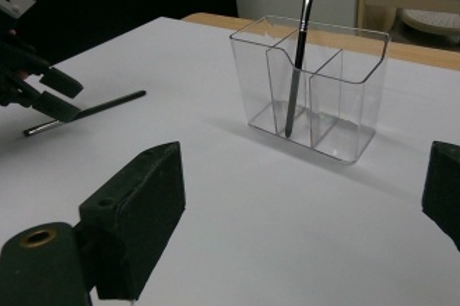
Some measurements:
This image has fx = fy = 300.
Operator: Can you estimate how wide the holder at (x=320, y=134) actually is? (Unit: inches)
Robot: 5.2 inches.
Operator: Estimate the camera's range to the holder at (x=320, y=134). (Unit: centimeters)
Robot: 27.4 centimeters.
